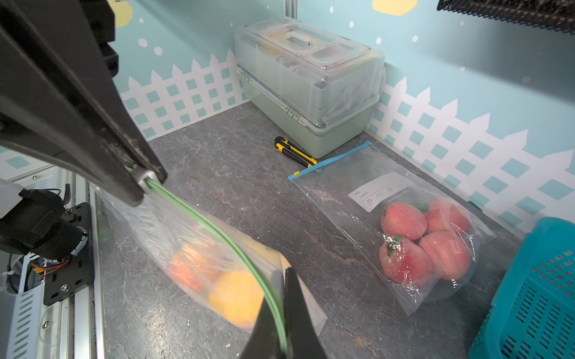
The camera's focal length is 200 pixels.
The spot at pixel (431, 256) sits thirty-three centimetres from the camera.
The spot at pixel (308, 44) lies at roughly forty-nine centimetres from the camera.
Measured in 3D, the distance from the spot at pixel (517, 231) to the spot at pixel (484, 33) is thirty-nine centimetres.
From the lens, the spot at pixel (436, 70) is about forty-four centimetres away.
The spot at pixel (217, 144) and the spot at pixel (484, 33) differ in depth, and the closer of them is the spot at pixel (484, 33).
